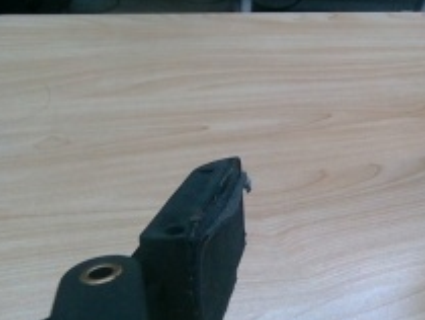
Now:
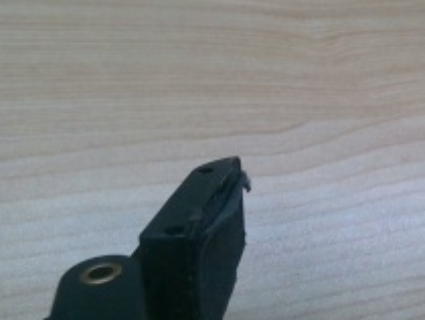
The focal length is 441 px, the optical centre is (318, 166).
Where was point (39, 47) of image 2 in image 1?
[64, 273]
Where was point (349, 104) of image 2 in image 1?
[297, 291]
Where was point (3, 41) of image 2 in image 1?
[37, 271]
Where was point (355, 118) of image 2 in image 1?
[301, 304]
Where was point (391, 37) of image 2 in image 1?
[329, 225]
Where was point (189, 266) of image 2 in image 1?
on the gripper
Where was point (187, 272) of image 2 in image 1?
on the gripper
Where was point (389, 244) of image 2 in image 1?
out of view
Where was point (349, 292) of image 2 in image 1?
out of view
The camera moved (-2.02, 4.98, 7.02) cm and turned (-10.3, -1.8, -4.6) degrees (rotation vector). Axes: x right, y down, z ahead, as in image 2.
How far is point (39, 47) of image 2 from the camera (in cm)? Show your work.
Same point in image 1: (64, 273)
Lens distortion: small
Corrected for the turn = (64, 273) rotated by (10.3, 1.8, 4.6) degrees = (83, 172)
Shift in y = 172 − 47 = 125 px
Pixels from centre = 172 − 166 = 6 px
Depth = (focal length × move down − pixels from centre × move ahead) / shift = (441 × 4.98 − 6 × 7.02) / 125 = (2196.18 − 42.12) / 125 = 2154.06 / 125 = 17.2 cm
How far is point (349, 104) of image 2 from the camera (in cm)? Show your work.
Same point in image 1: (297, 291)
Lens distortion: small
Corrected for the turn = (297, 291) rotated by (10.3, 1.8, 4.6) degrees = (305, 207)
Shift in y = 207 − 104 = 103 px
Pixels from centre = 207 − 166 = 41 px
Depth = (focal length × move down − pixels from centre × move ahead) / shift = (441 × 4.98 − 41 × 7.02) / 103 = (2196.18 − 287.82) / 103 = 1908.36 / 103 = 18.5 cm
